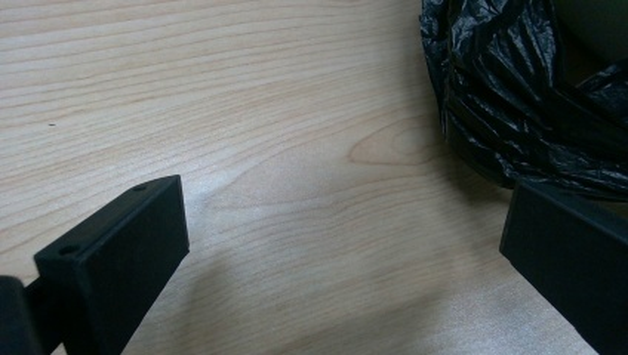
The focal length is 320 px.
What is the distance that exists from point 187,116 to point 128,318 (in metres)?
0.091

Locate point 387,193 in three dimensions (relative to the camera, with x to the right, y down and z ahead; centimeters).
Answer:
(2.8, 0.6, 12.5)

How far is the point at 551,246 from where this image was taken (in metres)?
0.073

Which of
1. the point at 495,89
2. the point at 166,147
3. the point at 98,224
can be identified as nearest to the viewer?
the point at 98,224

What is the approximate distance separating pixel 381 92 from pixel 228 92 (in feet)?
0.228

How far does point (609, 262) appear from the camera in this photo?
0.061m

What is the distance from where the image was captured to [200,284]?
10.5 centimetres

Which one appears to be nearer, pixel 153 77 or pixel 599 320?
pixel 599 320

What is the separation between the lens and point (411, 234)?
118 millimetres

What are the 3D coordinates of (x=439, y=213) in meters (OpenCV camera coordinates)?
(0.048, 0.014, 0.123)

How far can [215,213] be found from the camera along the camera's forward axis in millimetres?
117

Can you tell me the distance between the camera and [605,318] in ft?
0.205

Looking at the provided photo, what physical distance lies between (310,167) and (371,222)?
0.104 feet

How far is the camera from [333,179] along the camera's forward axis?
4.98 inches

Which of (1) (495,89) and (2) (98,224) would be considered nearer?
(2) (98,224)

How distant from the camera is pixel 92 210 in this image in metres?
0.114

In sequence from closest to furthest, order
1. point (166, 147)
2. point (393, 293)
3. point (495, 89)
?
1. point (495, 89)
2. point (393, 293)
3. point (166, 147)

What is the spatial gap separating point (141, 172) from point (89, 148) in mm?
25

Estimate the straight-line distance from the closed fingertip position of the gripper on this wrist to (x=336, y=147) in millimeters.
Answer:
28

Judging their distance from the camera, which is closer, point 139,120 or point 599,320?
point 599,320

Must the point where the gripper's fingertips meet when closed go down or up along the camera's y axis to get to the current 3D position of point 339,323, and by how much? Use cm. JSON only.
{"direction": "down", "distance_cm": 3.9}

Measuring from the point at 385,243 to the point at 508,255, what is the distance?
0.132ft

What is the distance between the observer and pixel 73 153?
0.125 m

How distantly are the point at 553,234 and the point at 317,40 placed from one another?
0.133m

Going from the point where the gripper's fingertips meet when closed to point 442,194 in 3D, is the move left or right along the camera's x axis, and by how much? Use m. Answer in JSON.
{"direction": "right", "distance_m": 0.041}

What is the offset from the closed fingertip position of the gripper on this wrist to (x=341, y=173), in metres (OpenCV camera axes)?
(0.001, -0.009, 0.014)

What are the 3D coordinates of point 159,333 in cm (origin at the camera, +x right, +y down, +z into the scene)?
(-4.8, 4.8, 9.8)
